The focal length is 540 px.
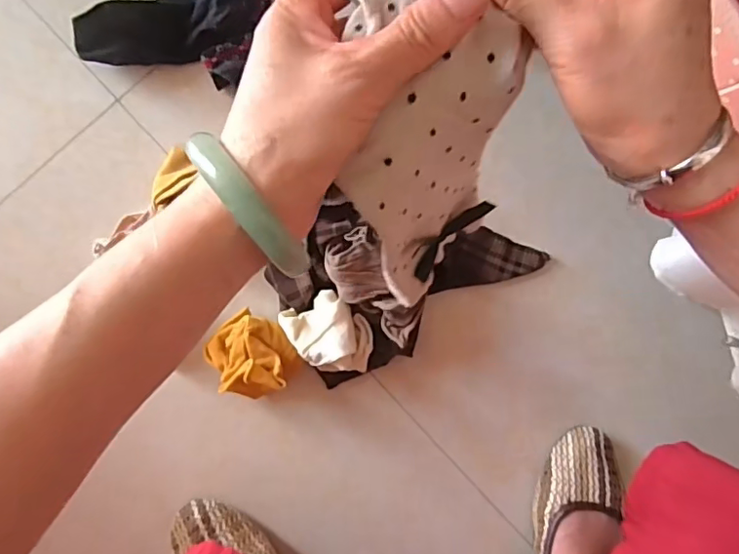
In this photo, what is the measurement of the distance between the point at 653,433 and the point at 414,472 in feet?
0.80

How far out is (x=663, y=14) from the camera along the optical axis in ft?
0.61

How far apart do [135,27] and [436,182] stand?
0.36m

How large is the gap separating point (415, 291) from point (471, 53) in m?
0.13

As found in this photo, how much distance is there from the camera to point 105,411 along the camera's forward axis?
8.25 inches

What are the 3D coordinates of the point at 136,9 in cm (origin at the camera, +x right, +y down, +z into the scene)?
(-19.8, -22.8, 46.3)

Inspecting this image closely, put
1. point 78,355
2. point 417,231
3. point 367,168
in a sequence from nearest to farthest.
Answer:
point 78,355, point 367,168, point 417,231

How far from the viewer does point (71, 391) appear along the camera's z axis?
193mm

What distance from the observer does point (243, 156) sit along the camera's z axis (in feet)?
0.63

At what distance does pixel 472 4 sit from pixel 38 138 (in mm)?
446

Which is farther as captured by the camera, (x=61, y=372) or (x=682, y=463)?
(x=682, y=463)

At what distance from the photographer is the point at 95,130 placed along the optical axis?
495mm

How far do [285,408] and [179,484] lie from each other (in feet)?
0.40

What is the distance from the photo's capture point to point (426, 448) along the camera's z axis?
0.53m

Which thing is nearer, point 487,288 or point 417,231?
point 417,231

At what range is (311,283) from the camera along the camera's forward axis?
487mm

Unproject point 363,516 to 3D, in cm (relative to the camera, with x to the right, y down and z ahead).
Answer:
(-0.6, 23.3, 53.0)

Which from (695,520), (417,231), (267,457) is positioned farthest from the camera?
(267,457)

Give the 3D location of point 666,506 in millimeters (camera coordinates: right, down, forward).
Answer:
(223, 173, 409)

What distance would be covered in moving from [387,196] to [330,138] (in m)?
0.04

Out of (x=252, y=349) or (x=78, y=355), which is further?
(x=252, y=349)

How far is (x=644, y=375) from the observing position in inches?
21.67

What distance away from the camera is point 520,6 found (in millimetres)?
203
